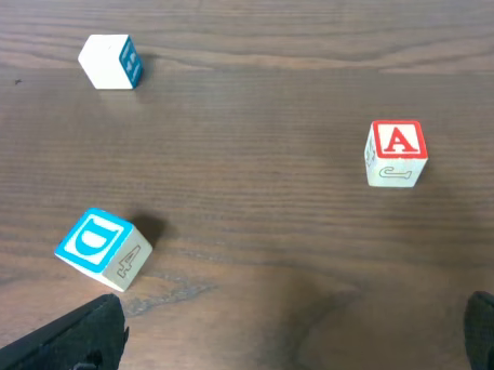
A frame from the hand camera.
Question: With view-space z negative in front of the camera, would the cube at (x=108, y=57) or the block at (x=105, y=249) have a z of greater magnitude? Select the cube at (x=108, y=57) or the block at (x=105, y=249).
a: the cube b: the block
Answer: a

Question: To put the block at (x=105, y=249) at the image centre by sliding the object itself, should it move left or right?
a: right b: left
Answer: a

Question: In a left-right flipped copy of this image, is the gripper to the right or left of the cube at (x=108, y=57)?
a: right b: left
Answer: b

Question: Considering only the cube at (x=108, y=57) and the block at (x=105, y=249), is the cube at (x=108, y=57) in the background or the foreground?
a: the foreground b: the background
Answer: b

